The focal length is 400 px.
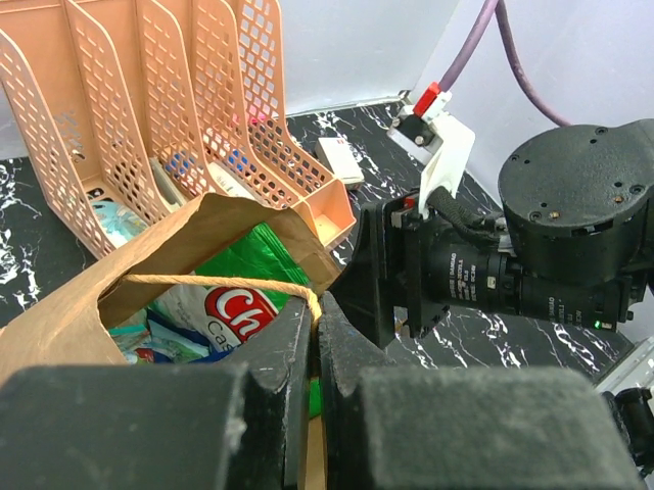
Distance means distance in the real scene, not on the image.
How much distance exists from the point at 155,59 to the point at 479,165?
70.3cm

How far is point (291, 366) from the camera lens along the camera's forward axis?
0.078 meters

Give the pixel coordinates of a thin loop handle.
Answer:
(215, 281)

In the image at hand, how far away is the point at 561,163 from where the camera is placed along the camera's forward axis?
171 millimetres

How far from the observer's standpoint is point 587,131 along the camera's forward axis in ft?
0.567

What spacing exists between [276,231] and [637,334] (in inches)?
29.79

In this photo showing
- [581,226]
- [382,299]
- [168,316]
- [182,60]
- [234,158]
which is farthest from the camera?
[234,158]

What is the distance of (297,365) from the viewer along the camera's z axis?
8.0cm

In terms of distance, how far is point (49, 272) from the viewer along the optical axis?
1.665ft

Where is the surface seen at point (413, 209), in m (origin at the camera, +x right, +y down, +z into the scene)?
(0.058, -0.024, 0.248)

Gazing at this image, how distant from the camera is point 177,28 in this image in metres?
0.440

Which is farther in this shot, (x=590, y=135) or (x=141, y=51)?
(x=141, y=51)

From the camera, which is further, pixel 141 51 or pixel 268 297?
pixel 141 51

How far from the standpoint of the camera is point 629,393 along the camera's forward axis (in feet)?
1.621

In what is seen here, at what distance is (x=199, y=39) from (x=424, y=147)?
0.438 metres

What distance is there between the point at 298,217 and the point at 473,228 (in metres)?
0.168

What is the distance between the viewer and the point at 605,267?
18.0 cm

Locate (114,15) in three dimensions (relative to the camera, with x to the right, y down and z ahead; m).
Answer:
(-0.235, -0.267, 0.454)
